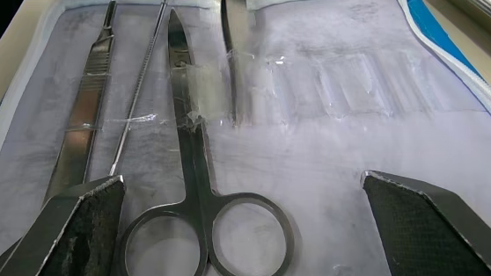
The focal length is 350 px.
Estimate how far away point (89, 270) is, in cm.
7.1
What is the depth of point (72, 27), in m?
0.159
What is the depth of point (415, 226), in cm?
7.4
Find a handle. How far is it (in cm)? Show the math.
Pixel: (177, 209)
Endpoints: (120, 270), (205, 241)
Apparent size = √((205 − 120)² + (270 − 241)²) = 90 px
Physical size ≈ 2.4 cm
Distance from the camera = focal length × physical size / apparent size = 350 × 2.4 / 90 = 9.3 cm
